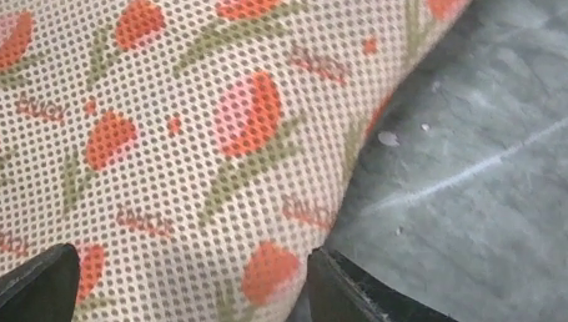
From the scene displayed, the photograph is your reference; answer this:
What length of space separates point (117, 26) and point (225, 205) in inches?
3.13

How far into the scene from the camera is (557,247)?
0.215m

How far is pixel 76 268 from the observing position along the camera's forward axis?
5.53 inches

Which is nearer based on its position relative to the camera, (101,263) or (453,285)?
(101,263)

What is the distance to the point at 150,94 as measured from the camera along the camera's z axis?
0.191 metres

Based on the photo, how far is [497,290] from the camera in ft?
0.702

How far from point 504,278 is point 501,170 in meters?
0.042

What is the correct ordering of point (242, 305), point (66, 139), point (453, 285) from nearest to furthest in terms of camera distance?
point (242, 305), point (66, 139), point (453, 285)

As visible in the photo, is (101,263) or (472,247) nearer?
(101,263)

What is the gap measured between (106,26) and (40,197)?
6.9cm

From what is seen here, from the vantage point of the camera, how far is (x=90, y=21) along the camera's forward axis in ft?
0.655

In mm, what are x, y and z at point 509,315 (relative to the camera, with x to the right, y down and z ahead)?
(84, 58, 212)

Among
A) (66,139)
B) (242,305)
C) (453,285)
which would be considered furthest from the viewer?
(453,285)

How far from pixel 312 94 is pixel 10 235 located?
4.76 inches

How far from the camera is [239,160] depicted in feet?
0.587

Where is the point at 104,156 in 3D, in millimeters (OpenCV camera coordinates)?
(-65, -2, 190)

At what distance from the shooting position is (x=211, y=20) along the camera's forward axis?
0.188 meters

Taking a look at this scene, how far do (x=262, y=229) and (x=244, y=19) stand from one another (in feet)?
0.233

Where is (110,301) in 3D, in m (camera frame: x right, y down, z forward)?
(-0.057, 0.046, 0.171)

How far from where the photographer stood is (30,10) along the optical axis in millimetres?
206

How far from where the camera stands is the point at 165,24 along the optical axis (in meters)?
0.192

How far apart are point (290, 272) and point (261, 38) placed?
0.257 ft
